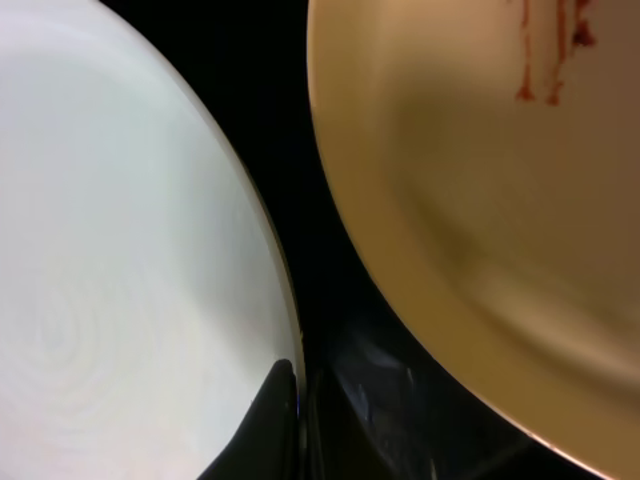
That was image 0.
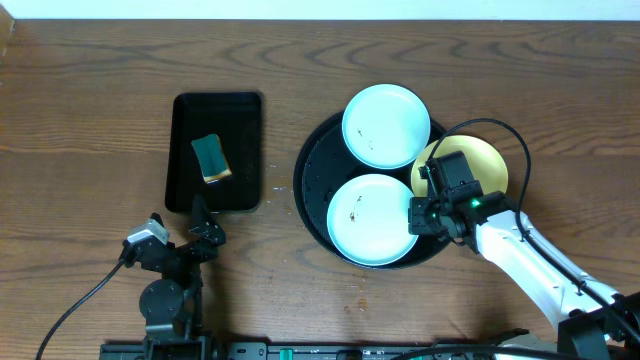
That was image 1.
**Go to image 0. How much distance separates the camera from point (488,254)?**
roughly 10.5 cm

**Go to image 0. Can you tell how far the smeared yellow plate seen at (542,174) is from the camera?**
roughly 10.1 cm

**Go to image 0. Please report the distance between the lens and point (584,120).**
roughly 9.7 cm

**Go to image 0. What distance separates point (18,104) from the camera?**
roughly 12.5 cm

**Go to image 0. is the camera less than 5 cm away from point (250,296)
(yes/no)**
no

